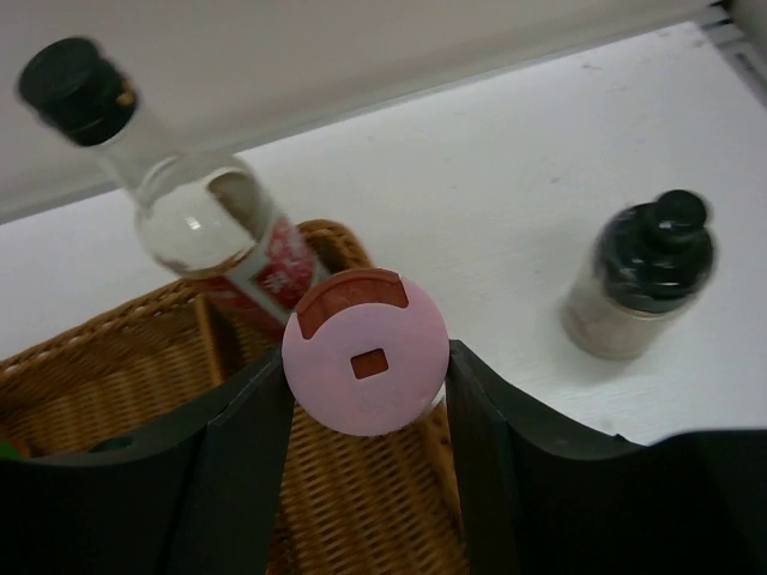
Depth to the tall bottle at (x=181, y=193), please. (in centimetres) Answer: 20.2 centimeters
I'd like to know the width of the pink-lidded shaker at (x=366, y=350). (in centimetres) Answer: 4.7 centimeters
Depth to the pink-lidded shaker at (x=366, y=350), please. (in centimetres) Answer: 13.1 centimeters
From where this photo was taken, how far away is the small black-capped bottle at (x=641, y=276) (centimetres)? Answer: 23.6 centimeters
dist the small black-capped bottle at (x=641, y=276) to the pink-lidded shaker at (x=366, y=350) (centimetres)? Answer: 17.2 centimeters
